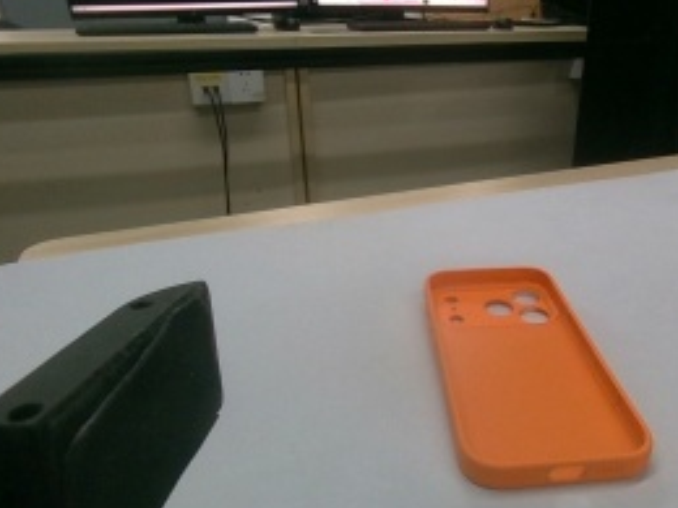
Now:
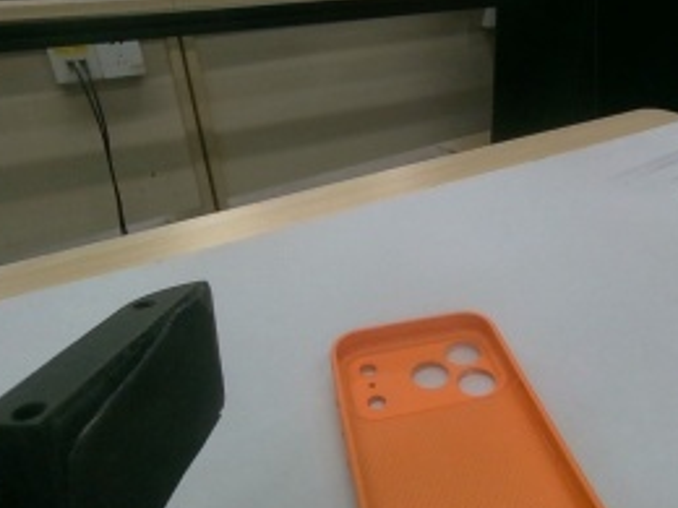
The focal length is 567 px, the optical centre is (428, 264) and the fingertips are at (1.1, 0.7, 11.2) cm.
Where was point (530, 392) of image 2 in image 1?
[577, 323]
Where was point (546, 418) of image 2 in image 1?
[586, 337]
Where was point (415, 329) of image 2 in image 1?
[490, 276]
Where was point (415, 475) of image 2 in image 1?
[483, 362]
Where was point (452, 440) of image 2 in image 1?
[512, 346]
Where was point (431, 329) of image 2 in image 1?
[502, 278]
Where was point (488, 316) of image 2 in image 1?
[549, 272]
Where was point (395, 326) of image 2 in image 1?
[474, 271]
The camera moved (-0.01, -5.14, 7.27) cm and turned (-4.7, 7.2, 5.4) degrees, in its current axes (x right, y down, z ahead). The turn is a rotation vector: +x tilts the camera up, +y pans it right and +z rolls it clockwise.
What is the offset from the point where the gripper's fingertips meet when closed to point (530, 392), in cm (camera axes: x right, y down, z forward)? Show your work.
In image 1: (577, 323)
Lens distortion: small
With the camera's turn undone = (577, 323) rotated by (4.7, -7.2, -5.4) degrees = (505, 265)
Disparity in y = 265 − 392 = -127 px
Pixels from centre = 265 − 264 = 1 px
Depth = (focal length × move down − pixels from centre × move ahead) ÷ disparity = (567 × (-5.14) − 1 × 7.27) ÷ (-127) = (-2914.38 − 7.27) ÷ (-127) = -2921.65 ÷ (-127) = 23.0 cm
Right of the camera = (x − centre x) × depth ÷ focal length = (530 − 428) × 23.0 ÷ 567 = 4.1 cm
Down from the camera = (y − centre y) × depth ÷ focal length = (392 − 264) × 23.0 ÷ 567 = 5.2 cm
From the fingertips = (right, down, depth) − fingertips = (4.1, 5.2, 23.0) − (1.1, 0.7, 11.2) = (3.0, 4.5, 11.8) cm
Would the fingertips close on that exact spot? no
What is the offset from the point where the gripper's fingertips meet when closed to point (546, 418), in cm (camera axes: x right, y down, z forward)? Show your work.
In image 1: (586, 337)
Lens distortion: small
With the camera's turn undone = (586, 337) rotated by (4.7, -7.2, -5.4) degrees = (515, 277)
Disparity in y = 277 − 418 = -141 px
Pixels from centre = 277 − 264 = 13 px
Depth = (focal length × move down − pixels from centre × move ahead) ÷ disparity = (567 × (-5.14) − 13 × 7.27) ÷ (-141) = (-2914.38 − 94.51) ÷ (-141) = -3008.89 ÷ (-141) = 21.3 cm
Right of the camera = (x − centre x) × depth ÷ focal length = (546 − 428) × 21.3 ÷ 567 = 4.4 cm
Down from the camera = (y − centre y) × depth ÷ focal length = (418 − 264) × 21.3 ÷ 567 = 5.8 cm
From the fingertips = (right, down, depth) − fingertips = (4.4, 5.8, 21.3) − (1.1, 0.7, 11.2) = (3.3, 5.1, 10.1) cm
Would the fingertips close on that exact spot? no
